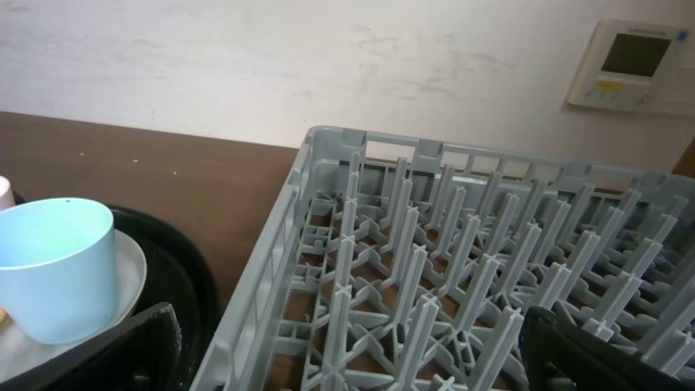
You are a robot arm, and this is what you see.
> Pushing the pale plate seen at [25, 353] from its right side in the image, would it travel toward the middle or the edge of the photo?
the edge
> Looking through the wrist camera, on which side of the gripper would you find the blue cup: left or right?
left
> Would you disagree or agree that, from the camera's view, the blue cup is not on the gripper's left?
disagree
